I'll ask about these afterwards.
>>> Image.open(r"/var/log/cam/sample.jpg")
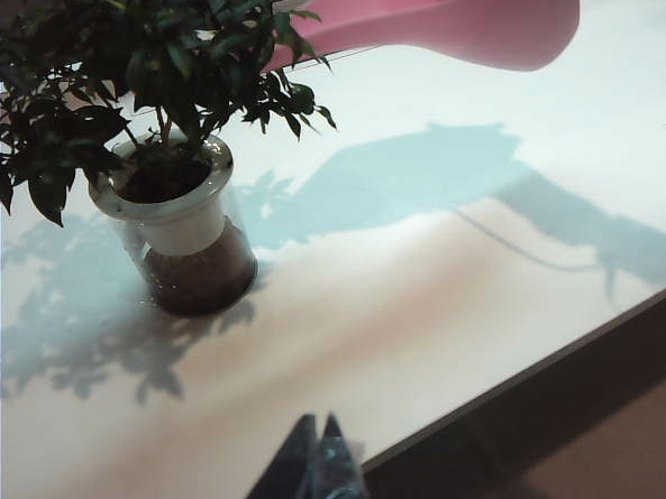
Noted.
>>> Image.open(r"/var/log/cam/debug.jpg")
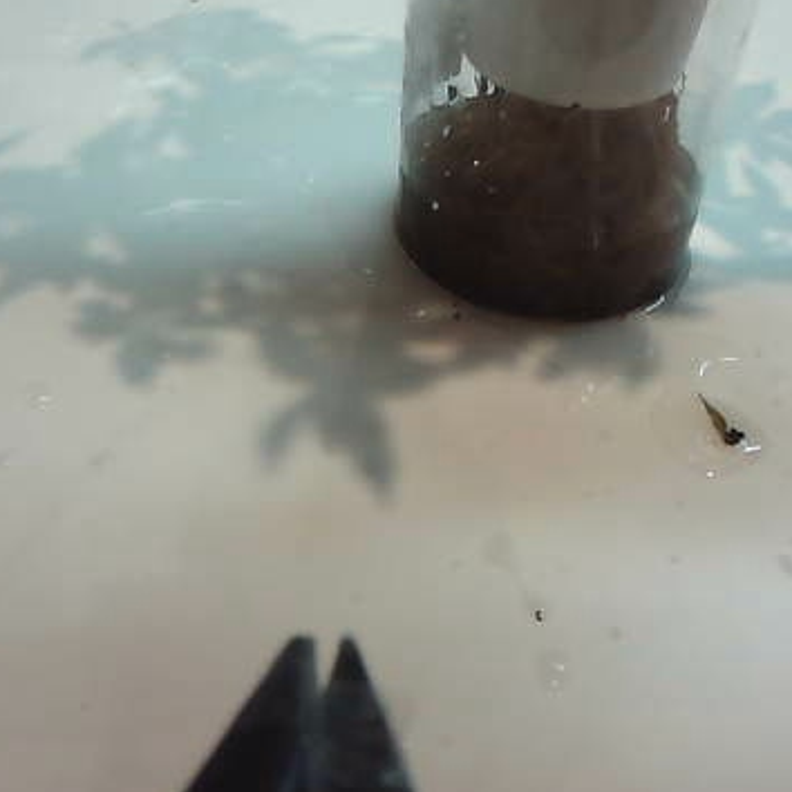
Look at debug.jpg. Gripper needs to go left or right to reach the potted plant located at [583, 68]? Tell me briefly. The potted plant located at [583, 68]? right.
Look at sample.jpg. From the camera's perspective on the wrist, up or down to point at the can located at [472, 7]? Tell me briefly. Direction: up.
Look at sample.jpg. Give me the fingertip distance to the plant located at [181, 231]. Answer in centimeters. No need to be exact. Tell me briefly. 35 centimetres away.
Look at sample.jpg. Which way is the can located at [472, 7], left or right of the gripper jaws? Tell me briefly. Going by the photo, right.
